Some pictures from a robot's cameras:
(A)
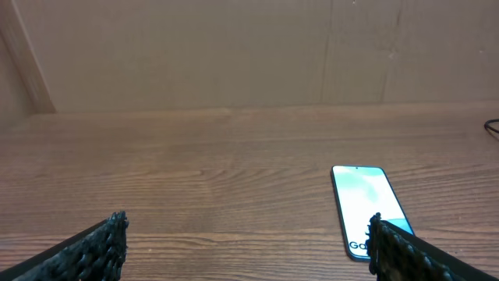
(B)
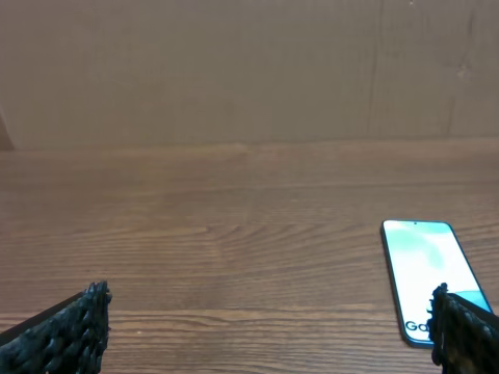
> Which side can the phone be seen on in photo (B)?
right
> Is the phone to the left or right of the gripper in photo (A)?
right
